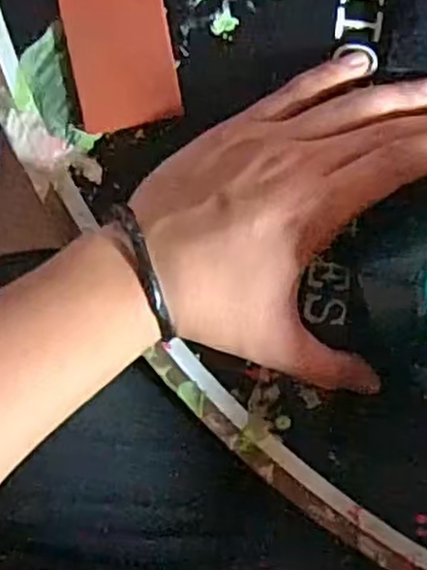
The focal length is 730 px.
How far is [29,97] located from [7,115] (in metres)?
0.016

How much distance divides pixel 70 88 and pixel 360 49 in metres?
0.148

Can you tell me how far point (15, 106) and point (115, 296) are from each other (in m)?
0.131

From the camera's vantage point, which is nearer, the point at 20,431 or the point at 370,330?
the point at 20,431

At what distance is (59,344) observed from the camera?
0.303 metres

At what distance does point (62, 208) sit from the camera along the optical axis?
390mm

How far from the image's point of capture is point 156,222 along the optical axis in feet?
1.087

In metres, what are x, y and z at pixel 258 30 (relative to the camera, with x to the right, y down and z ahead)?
(0.022, -0.127, 0.367)

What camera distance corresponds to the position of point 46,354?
0.299 meters

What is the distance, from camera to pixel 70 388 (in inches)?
12.16

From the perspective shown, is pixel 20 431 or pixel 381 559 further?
pixel 381 559

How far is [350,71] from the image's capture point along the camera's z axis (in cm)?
35.4

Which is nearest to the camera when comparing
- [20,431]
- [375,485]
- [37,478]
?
[20,431]

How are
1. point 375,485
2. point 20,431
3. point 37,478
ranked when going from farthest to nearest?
point 375,485
point 37,478
point 20,431

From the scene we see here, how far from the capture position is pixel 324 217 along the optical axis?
0.323 m

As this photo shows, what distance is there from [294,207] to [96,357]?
0.352 ft

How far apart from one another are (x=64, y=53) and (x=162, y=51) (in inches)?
2.00

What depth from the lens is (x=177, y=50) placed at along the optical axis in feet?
1.216

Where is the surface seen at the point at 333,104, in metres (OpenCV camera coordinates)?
(0.056, -0.084, 0.340)

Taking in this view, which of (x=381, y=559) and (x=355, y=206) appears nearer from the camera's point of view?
(x=355, y=206)

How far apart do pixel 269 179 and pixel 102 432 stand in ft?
0.482

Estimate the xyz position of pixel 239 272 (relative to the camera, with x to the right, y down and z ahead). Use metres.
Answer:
(0.012, -0.005, 0.329)

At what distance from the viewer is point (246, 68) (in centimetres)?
36.8
